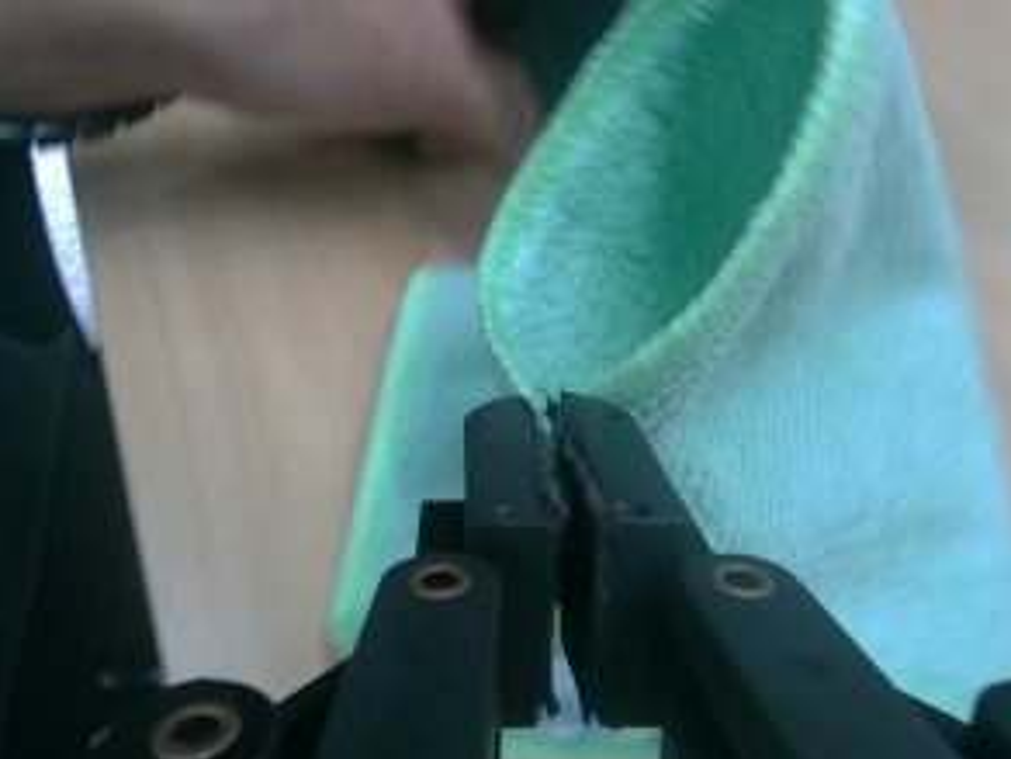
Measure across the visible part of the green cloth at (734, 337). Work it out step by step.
Real size ≈ 15.2 cm
Endpoints: (406, 304), (981, 363)
Size in the image = √((981 − 406)² + (363 − 304)²) = 578 px
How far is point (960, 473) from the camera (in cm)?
17.2
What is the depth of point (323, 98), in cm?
20.2
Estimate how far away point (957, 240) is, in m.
0.213
